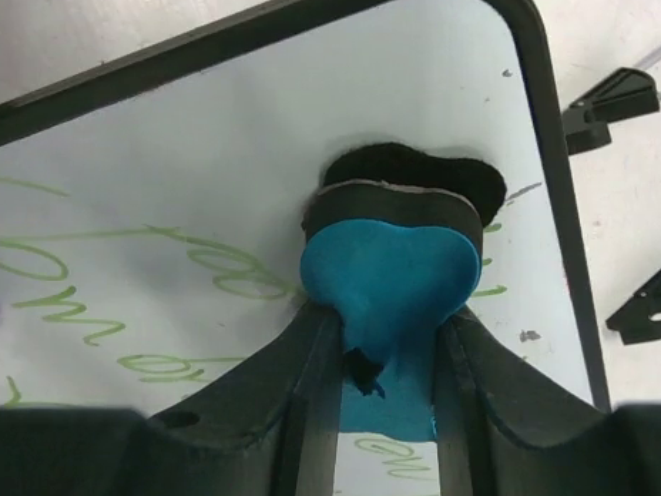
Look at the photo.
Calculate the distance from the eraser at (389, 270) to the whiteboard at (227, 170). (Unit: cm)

3.9 cm

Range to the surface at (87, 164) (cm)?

12.7 cm

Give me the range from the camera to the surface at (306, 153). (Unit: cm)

12.4 cm

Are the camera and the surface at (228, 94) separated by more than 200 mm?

no

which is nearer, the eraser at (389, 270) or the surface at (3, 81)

the eraser at (389, 270)

